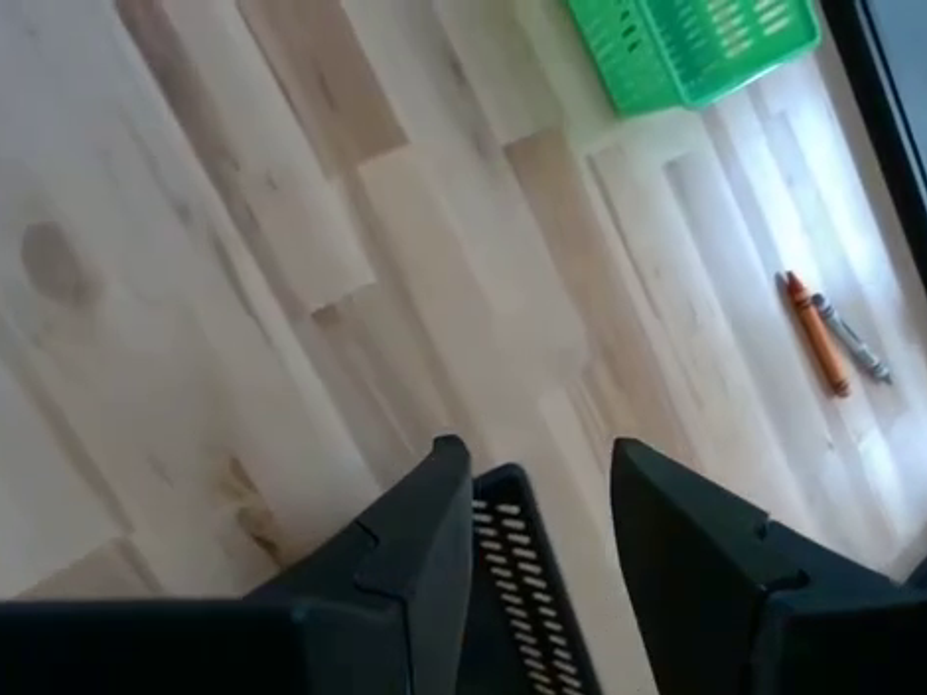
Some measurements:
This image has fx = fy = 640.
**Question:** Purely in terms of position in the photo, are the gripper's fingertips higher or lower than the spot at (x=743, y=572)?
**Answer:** In the photo, the gripper's fingertips appear higher than the spot at (x=743, y=572).

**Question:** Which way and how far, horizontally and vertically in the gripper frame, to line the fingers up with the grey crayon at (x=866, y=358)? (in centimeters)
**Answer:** Aligning the claw with the grey crayon at (x=866, y=358) in the gripper's frame takes 24.0 centimeters to the right and 9.7 centimeters down.

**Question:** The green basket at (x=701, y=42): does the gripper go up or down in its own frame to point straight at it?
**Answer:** For pointing at the green basket at (x=701, y=42), the required vertical shift in the gripper's frame is up.

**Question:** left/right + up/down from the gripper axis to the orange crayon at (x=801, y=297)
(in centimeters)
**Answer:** It's 18.4 centimeters to the right and 5.2 centimeters down in the gripper's frame.

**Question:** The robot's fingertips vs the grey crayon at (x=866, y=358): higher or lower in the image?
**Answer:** The robot's fingertips are lower in the image.

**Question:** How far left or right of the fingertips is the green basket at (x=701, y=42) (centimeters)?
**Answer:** Best guess: 11.1 centimeters to the right.

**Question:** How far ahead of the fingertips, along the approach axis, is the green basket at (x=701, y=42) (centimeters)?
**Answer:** 31.7 centimeters along the approach axis.

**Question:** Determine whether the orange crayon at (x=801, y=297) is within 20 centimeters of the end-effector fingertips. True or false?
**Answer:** False.

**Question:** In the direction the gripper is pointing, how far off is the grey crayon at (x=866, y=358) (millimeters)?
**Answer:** About 304 millimeters, forward only.

